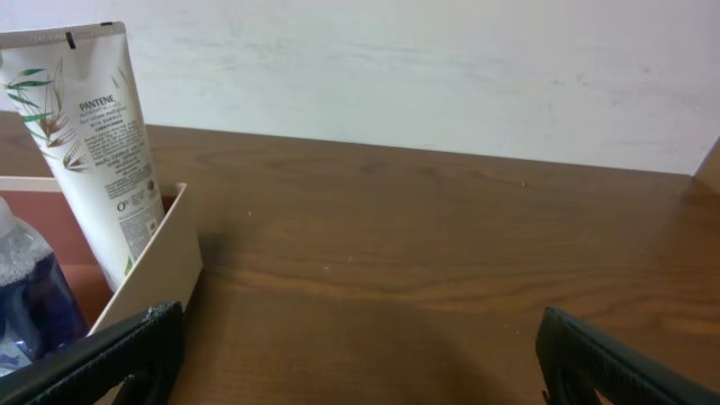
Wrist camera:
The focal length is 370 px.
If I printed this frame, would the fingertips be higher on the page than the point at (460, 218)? no
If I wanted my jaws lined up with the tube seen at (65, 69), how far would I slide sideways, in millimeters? 160 to the left
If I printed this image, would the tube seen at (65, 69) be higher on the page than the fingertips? yes
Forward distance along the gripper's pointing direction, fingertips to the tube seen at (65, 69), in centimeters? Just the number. 13.7
